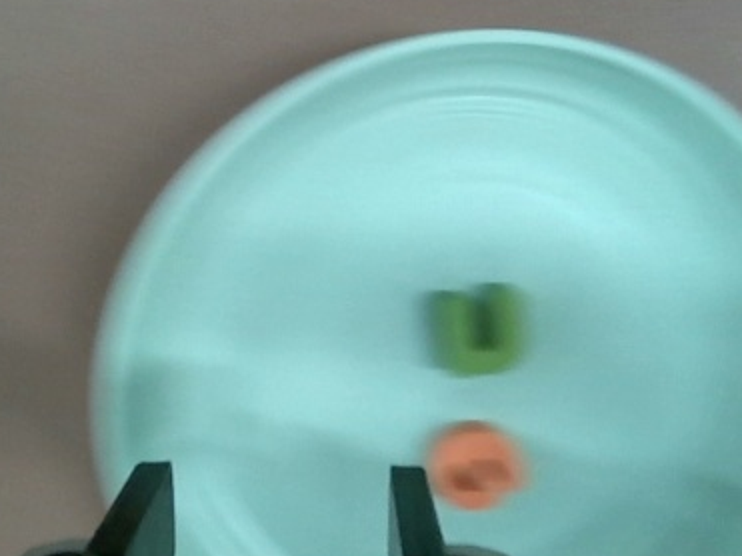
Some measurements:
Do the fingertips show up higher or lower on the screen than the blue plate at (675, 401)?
lower
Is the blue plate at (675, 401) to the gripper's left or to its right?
right
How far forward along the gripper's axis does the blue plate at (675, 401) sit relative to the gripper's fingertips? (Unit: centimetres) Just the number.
6.2
